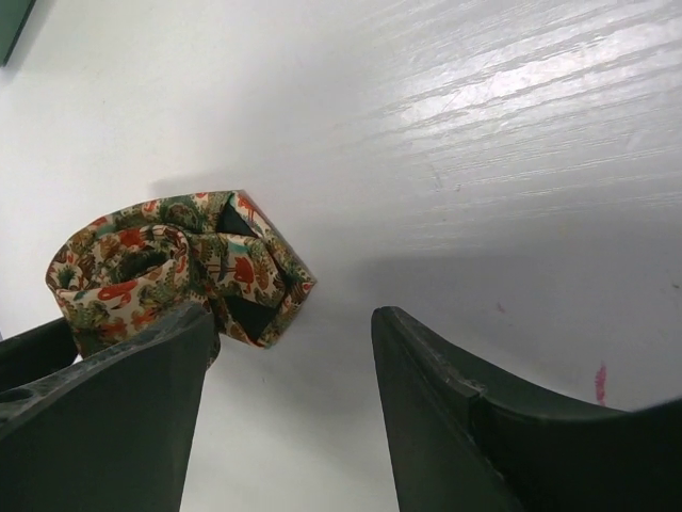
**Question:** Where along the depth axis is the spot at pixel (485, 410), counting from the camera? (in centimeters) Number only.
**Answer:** 7

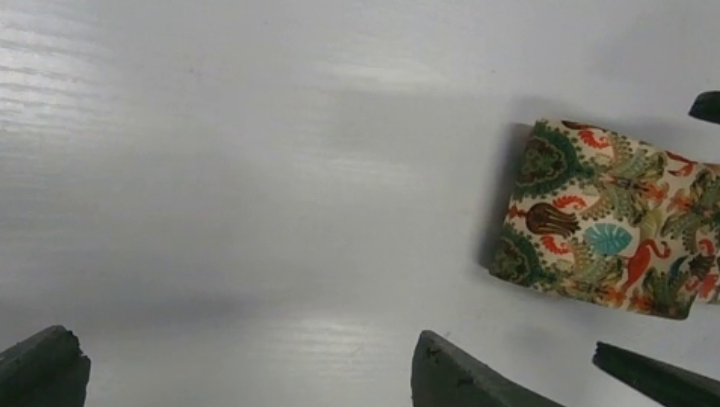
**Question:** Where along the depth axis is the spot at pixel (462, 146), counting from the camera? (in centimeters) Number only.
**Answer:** 26

